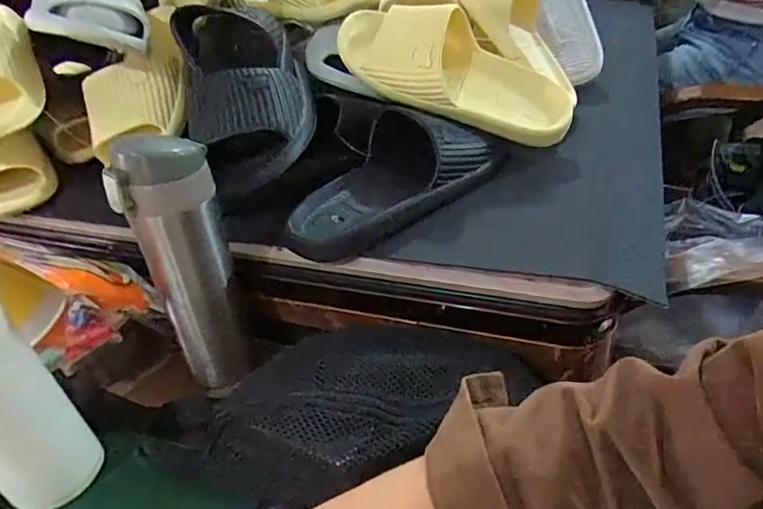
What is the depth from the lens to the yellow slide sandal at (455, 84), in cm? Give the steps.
Edges: (341, 24), (576, 105)
True span parallel to the image plane ≈ 25.3 cm
Span in pixels = √((576 − 341)² + (105 − 24)²) = 249 px
Focal length ≈ 540 px
Depth = focal length × true span / span in pixels = 540 × 25.3 / 249 = 54.9 cm
